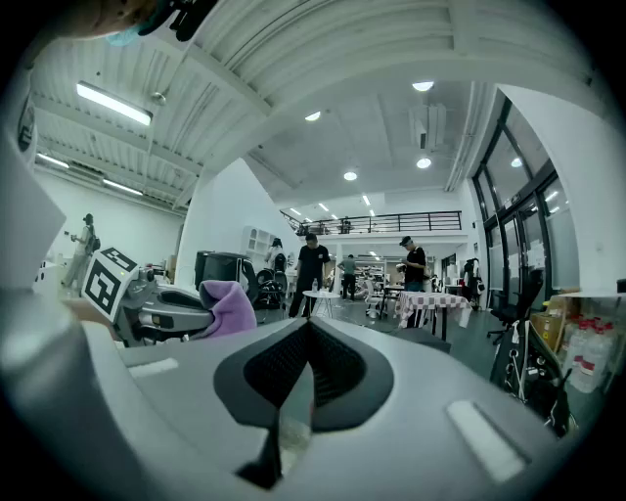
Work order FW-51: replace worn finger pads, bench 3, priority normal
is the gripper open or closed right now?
It looks closed, with the finger tips together.
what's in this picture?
A fisheye view over a gripper into a large white workshop with several people standing around, a table with a checkered cloth, a purple cloth on the left and tall dark-framed windows on the right.
Looking at this photo, would you say the cloth at column 231, row 305 is nearer to the camera than the point at column 346, row 246? Return a boolean.
True
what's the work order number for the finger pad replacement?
The work order number is FW-51.
